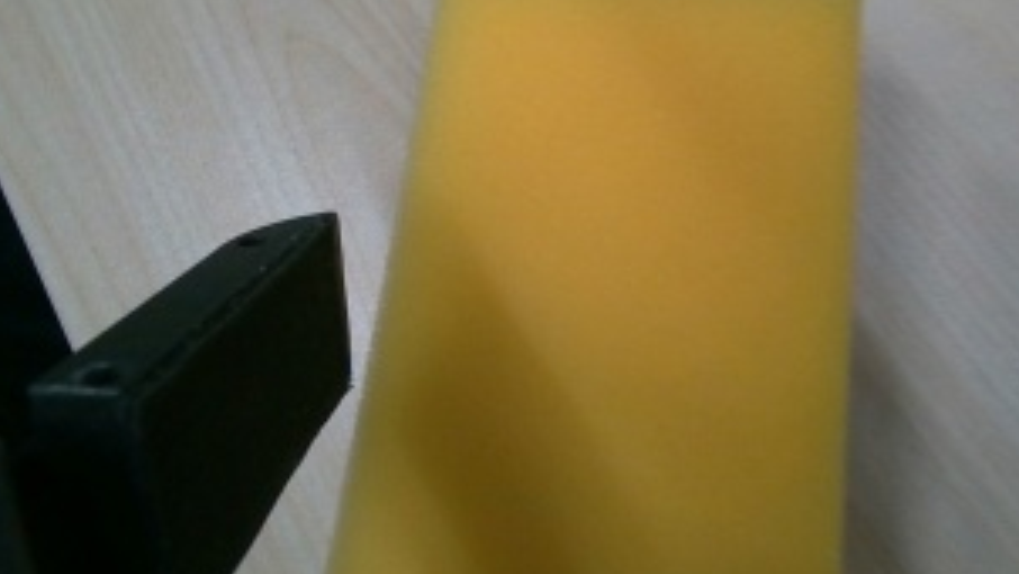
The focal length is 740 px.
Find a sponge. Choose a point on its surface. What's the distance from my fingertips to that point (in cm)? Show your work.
Where the fingertips would meet: pixel (674, 228), depth ≈ 11.2 cm
Sponge: pixel (622, 288), depth ≈ 10.9 cm
Forward = object depth − fingertip depth = 10.9 − 11.2 = -0.3 cm
Right of the fingertips ≈ -0.8 cm
Down from the fingertips ≈ 0.9 cm
Straight-line distance = √(forward² + right² + down²) = √((-0.3)² + (-0.8)² + 0.9²) = 1.2 cm
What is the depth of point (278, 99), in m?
0.16
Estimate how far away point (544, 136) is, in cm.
11.6
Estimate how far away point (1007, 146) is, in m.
0.14
